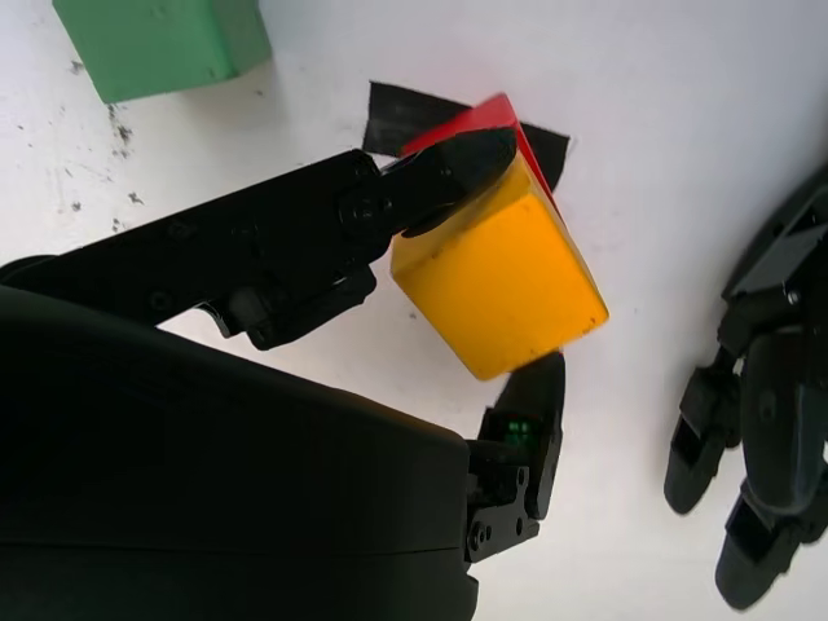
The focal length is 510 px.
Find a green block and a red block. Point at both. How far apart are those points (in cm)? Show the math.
Green block: at (142, 48), depth ≈ 15.8 cm
Red block: at (496, 113), depth ≈ 18.9 cm
Difference across the image ≈ 11.5 cm
Depth difference = 18.9 - 15.8 = 3.1 cm
Straight-line distance = sqrt(difference across the image^2 + depth difference^2) = sqrt(11.5^2 + 3.1^2) = 11.9 cm
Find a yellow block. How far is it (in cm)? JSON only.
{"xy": [512, 291], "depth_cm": 14.2}
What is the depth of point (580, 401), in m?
0.300
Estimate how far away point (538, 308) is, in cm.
14.6
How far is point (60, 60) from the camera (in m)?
0.207
